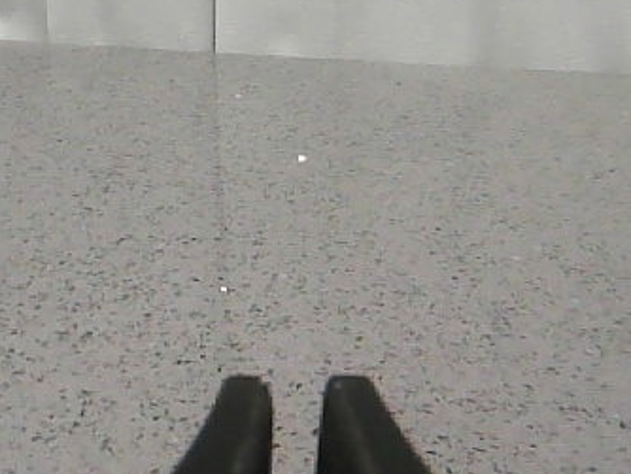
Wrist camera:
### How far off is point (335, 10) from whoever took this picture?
61.9 centimeters or so.

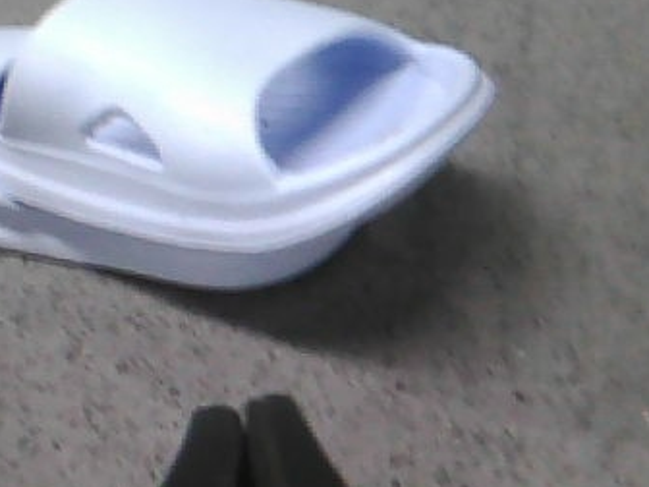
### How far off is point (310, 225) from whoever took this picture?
22.2 centimeters or so.

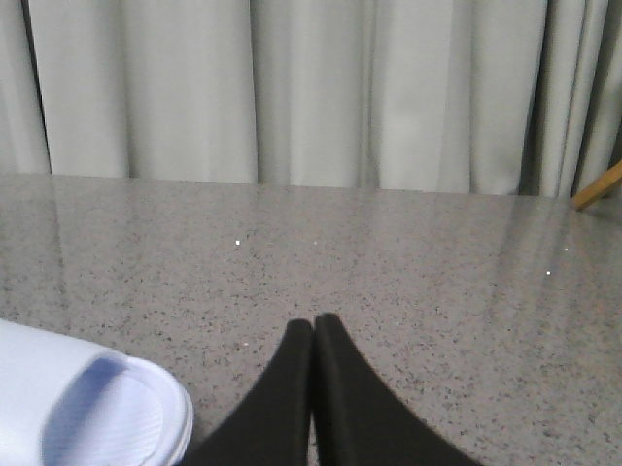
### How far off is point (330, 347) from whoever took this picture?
9.6 centimeters or so.

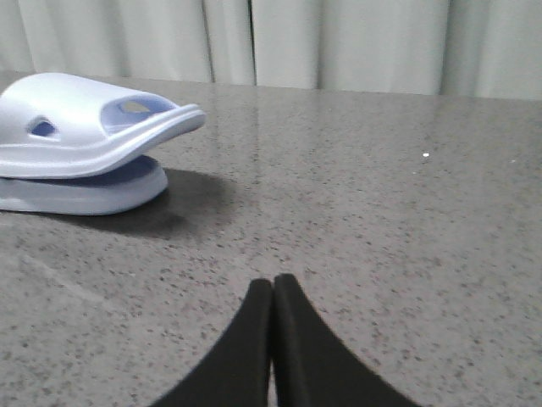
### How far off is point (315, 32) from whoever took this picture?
57.7 centimeters or so.

